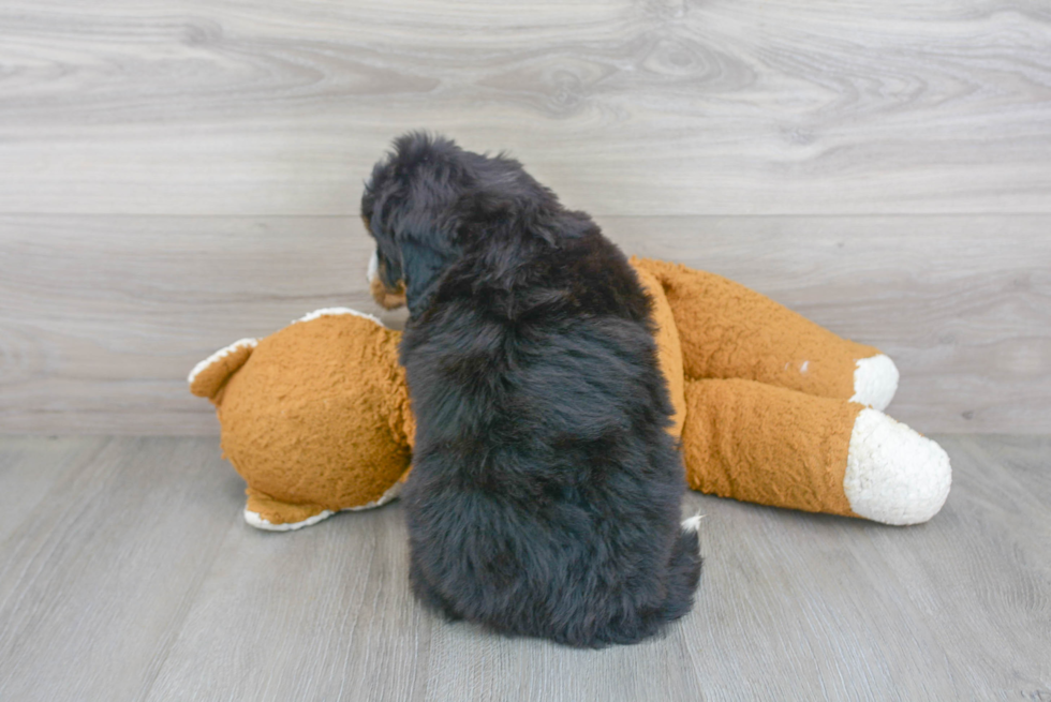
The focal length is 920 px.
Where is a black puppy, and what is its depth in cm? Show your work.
Location: (529, 407)
Endpoints: (447, 142), (602, 643)
Size in the image = sqrt((602 - 447)^2 + (643 - 142)^2) = 524 px
True size ≈ 31.8 cm
Distance = focal length * true size / size in the image = 920 * 31.8 / 524 = 55.8 cm
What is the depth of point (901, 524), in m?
0.678
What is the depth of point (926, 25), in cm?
71.0
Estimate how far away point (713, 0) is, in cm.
70.4
